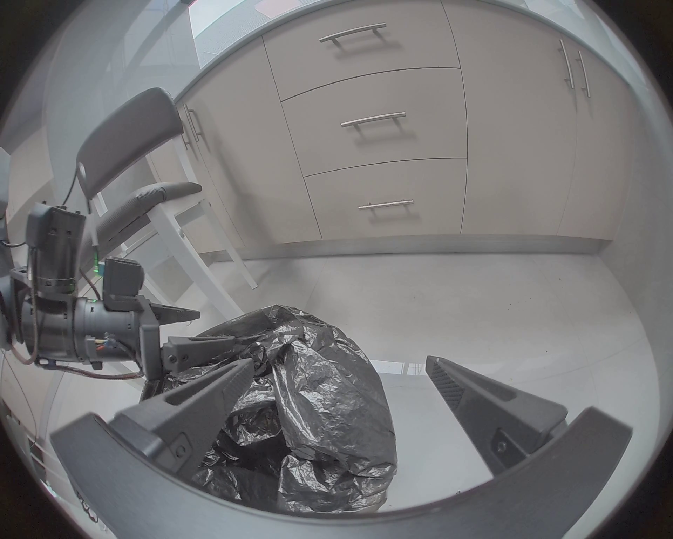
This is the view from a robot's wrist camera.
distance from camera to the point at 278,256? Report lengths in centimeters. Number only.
83.3
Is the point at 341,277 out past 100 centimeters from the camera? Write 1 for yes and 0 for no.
0
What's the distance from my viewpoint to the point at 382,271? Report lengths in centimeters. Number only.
61.0
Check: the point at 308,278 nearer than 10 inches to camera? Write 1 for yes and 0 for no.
0
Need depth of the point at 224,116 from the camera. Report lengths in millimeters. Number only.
403
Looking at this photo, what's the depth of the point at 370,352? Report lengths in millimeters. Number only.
401
